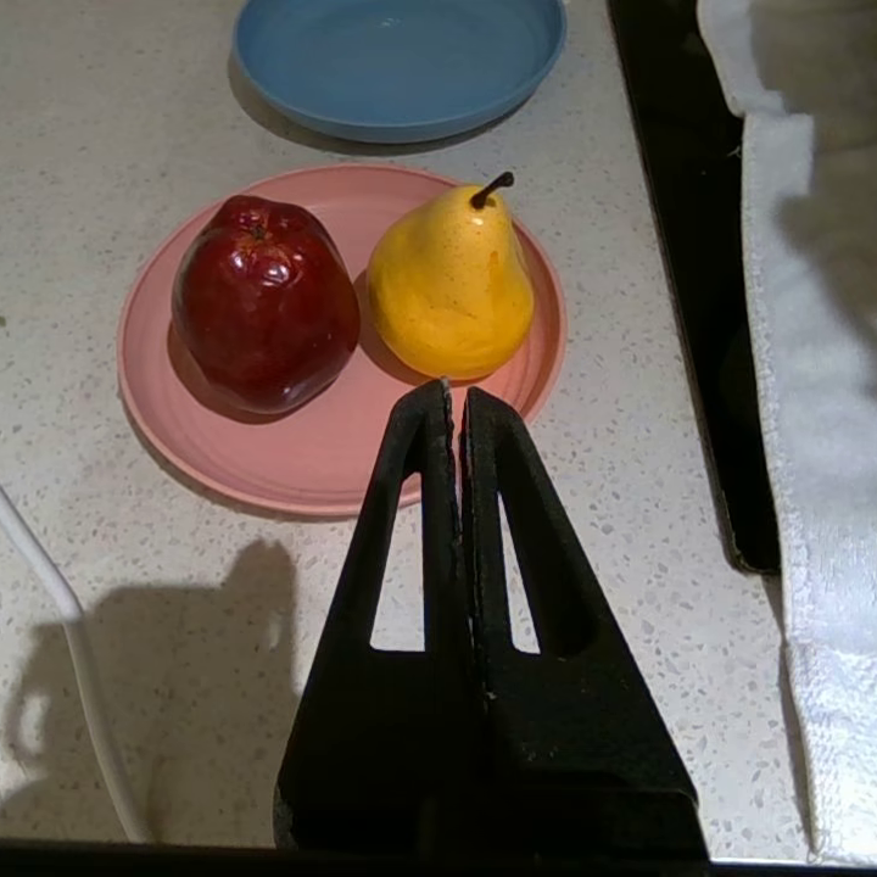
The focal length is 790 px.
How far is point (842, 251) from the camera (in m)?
0.371
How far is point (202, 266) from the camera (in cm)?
28.1
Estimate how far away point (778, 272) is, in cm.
37.0
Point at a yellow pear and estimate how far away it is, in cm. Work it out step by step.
Pixel: (453, 285)
Endpoints: (369, 299), (527, 270)
Size in the image = √((527 - 369)² + (299 - 270)²) = 161 px
Physical size ≈ 6.4 cm
Distance from the camera = focal length × physical size / size in the image = 790 × 6.4 / 161 = 31.4 cm
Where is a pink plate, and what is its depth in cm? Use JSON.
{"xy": [317, 451], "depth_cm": 32.8}
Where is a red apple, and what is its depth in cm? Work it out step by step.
Pixel: (263, 305)
Endpoints: (212, 217), (316, 395)
Size in the image = √((316 - 212)² + (395 - 217)²) = 206 px
Physical size ≈ 7.8 cm
Distance from the camera = focal length × physical size / size in the image = 790 × 7.8 / 206 = 29.9 cm
